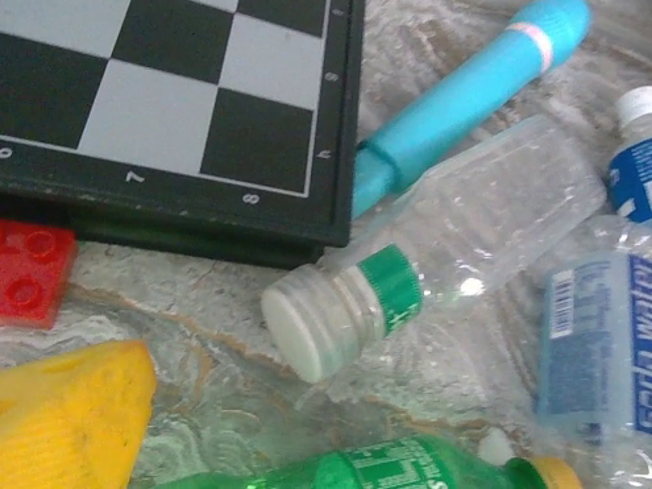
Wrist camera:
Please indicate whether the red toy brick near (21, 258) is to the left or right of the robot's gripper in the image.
left
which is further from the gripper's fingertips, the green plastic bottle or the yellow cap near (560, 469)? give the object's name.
yellow cap
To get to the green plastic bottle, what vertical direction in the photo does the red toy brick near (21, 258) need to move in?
down
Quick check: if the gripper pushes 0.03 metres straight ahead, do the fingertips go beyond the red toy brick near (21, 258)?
no
